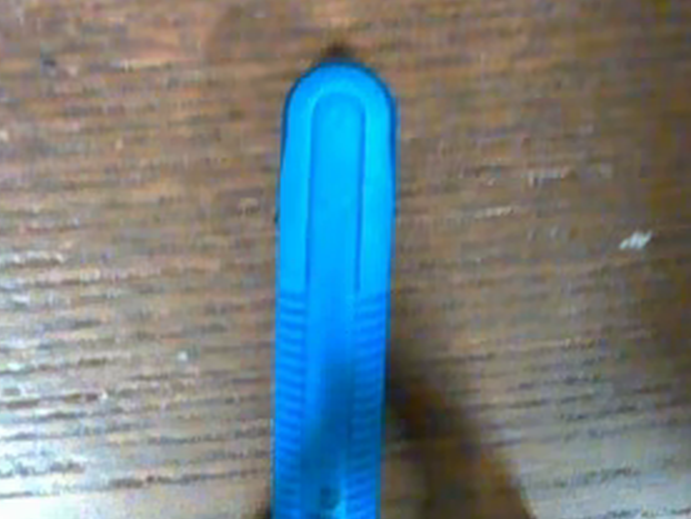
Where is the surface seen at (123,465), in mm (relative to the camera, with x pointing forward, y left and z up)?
(92, 25, -23)

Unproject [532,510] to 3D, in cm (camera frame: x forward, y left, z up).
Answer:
(9.1, -2.2, -2.9)

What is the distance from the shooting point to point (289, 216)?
7.8 centimetres

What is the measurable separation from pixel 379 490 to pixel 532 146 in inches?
1.63

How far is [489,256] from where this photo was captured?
0.084 m

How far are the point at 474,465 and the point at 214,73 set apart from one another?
0.164 ft

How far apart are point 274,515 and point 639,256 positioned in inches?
1.83

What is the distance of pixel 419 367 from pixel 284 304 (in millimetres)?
18

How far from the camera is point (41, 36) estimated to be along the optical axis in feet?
0.263

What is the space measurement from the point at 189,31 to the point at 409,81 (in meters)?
0.021

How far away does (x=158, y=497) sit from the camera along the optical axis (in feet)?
0.304

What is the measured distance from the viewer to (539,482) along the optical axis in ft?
0.296

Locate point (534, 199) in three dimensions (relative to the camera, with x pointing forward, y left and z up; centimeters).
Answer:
(8.2, -1.9, 0.6)

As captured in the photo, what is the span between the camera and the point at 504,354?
0.283ft

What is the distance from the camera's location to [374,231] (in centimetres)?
7.7

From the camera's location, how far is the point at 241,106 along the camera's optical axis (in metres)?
0.081

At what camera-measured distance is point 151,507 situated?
0.306ft

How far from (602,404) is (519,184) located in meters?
0.027
